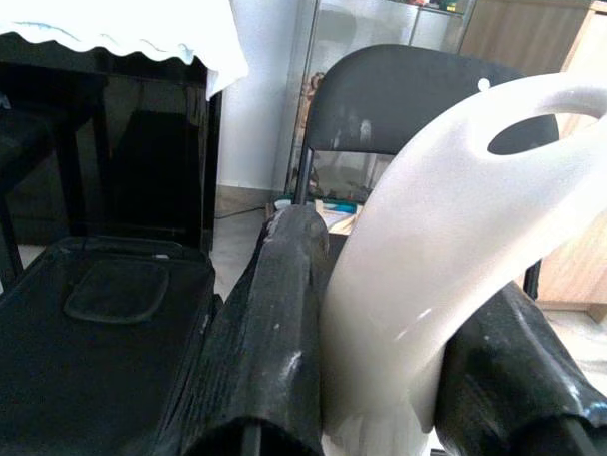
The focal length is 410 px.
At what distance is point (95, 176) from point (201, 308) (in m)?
0.452

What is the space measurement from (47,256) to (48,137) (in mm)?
239

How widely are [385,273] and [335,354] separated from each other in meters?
0.016

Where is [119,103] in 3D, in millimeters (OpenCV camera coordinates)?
(-404, -274, 884)

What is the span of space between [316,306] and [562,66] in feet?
3.183

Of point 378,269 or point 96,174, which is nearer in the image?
point 378,269

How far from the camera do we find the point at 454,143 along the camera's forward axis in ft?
0.196

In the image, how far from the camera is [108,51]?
0.615 meters

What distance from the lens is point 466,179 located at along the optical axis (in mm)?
58

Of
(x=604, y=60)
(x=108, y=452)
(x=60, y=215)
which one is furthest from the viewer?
(x=60, y=215)

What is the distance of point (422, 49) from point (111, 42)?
48.0cm

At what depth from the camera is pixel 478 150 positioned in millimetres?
58

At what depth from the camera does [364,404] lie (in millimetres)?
63

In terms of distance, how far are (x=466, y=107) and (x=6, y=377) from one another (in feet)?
2.399

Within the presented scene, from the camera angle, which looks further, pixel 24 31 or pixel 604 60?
pixel 604 60

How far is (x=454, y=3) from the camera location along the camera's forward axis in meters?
0.956

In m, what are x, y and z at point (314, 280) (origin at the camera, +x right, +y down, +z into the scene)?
(0.002, 0.009, 0.066)

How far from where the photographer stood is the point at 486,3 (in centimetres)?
103.8

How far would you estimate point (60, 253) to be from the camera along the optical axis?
0.818 metres

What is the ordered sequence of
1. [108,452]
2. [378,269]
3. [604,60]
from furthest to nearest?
[604,60]
[108,452]
[378,269]

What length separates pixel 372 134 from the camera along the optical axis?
0.639 metres

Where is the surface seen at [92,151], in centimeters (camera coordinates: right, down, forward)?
(-48.8, -17.7, 93.1)
